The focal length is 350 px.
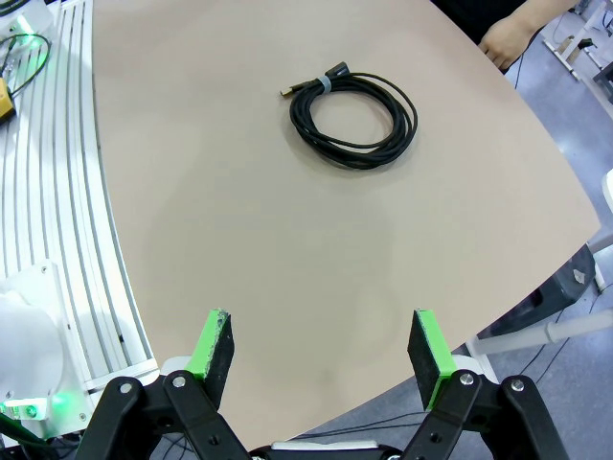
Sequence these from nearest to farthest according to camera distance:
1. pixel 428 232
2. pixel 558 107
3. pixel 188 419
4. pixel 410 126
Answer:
1. pixel 188 419
2. pixel 428 232
3. pixel 410 126
4. pixel 558 107

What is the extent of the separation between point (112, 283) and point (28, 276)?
145mm

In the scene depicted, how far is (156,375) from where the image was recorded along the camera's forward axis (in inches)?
15.07

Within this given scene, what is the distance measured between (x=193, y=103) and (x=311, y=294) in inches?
9.86

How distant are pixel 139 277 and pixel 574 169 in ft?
7.692

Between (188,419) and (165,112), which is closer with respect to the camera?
(188,419)

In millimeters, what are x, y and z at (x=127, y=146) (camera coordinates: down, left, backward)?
(-97, 195, -333)

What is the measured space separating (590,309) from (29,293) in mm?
2095

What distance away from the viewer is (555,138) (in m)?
1.764

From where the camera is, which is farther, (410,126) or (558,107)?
(558,107)

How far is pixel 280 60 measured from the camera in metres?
0.407

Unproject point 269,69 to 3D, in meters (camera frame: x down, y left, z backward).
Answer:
(-0.207, 0.048, -0.398)

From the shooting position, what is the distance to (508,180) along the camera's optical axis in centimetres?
38.8

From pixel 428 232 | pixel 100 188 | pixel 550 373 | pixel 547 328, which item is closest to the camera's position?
pixel 428 232

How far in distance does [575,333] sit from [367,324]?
2.514 feet

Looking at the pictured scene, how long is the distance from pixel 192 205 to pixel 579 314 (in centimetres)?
180.1

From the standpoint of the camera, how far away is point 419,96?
1.368ft

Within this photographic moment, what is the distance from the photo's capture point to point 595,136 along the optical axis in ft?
6.227

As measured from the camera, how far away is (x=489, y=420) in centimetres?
8.7

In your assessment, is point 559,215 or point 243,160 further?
point 559,215

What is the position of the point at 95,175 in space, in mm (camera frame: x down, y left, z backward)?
(-93, 334, -469)

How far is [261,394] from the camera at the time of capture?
26.5 cm

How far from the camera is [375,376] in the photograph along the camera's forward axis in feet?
0.928
